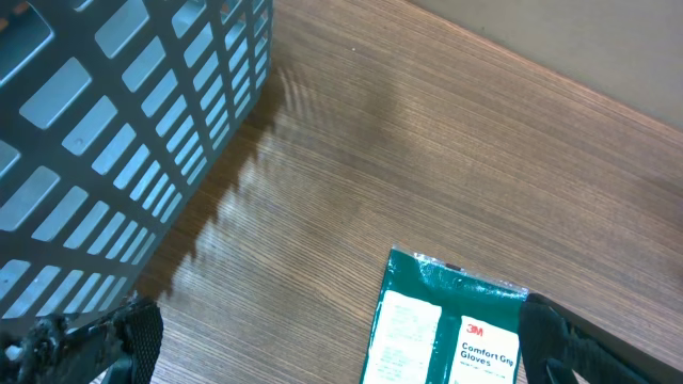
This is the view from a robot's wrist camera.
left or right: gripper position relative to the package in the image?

left

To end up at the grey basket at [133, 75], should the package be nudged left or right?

left

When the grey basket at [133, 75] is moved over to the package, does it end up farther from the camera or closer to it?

farther

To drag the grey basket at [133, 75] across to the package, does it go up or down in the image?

down

